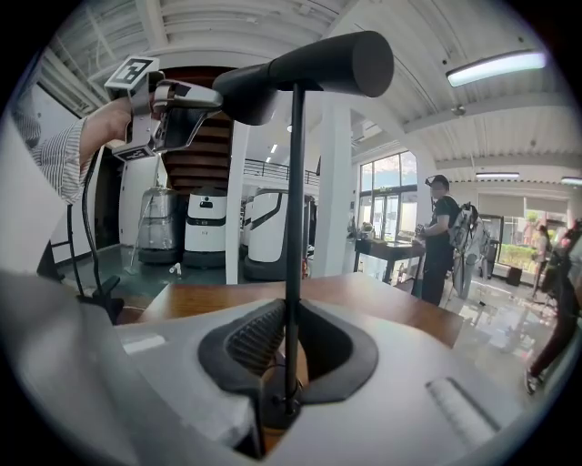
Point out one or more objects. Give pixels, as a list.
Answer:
- stem (295, 227)

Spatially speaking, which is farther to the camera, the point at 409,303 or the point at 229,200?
the point at 229,200

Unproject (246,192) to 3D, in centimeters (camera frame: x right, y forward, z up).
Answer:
(-219.1, 610.7, 186.2)

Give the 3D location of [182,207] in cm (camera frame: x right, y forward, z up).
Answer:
(-170.0, 174.3, 37.0)

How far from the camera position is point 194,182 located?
7.610 feet

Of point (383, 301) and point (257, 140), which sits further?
point (257, 140)

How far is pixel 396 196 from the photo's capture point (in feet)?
17.764

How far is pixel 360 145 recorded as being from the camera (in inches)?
232.01

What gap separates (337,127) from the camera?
109.6cm

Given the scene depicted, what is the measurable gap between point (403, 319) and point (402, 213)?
6.658m

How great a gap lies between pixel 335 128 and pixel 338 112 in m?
0.240

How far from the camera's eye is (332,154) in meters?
1.136

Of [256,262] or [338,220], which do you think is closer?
[338,220]

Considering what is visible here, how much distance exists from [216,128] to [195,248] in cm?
175.4

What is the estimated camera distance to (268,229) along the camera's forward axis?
1.467 meters

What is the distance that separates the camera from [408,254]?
1.311 metres

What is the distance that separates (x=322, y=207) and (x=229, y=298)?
42.59 inches

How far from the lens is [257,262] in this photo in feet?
4.860
